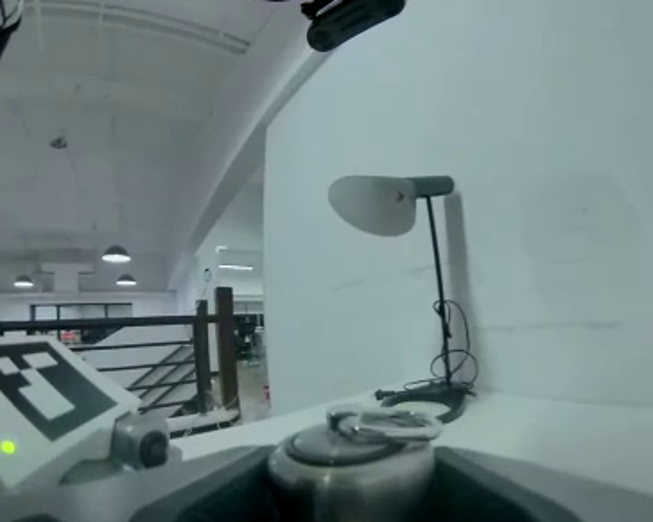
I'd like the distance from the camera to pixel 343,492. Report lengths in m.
around 0.065 m
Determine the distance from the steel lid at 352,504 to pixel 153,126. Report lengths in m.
around 4.590 m
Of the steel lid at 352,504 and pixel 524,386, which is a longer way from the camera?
pixel 524,386
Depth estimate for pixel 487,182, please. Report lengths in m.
around 0.537 m
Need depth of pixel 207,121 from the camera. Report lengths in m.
around 3.548 m
